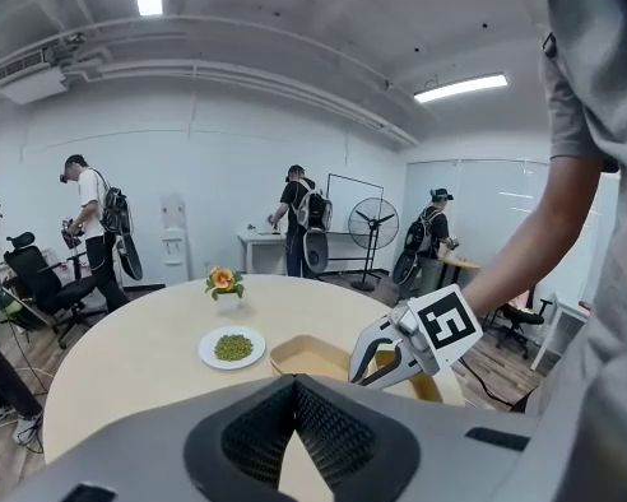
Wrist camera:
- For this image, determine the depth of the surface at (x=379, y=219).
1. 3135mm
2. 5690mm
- 1
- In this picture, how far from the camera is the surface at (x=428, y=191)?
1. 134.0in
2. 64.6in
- 1
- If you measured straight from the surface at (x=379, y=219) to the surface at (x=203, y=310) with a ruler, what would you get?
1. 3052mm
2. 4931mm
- 1
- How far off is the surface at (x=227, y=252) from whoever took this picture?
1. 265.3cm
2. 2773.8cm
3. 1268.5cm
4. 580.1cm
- 1
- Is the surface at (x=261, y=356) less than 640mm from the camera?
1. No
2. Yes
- 2
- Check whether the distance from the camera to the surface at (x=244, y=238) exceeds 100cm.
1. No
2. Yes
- 2
